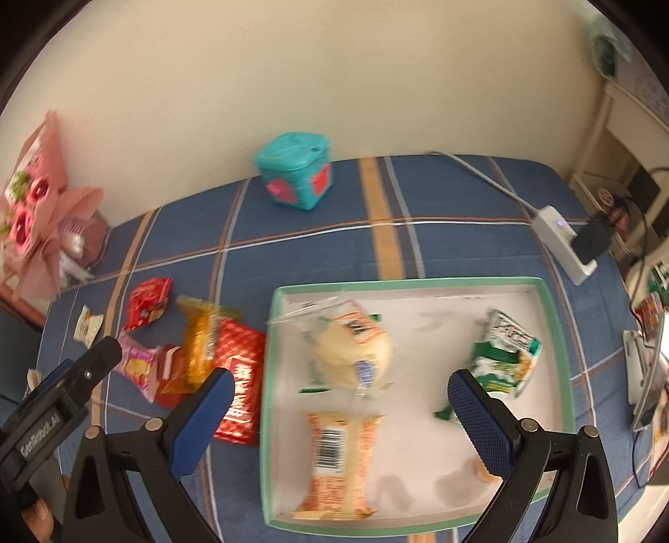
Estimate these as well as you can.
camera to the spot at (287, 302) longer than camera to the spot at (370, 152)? No
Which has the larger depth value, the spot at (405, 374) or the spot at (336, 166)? The spot at (336, 166) is further away.
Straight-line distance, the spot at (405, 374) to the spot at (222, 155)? 412 millimeters or so.
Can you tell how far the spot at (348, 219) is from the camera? 312 millimeters.
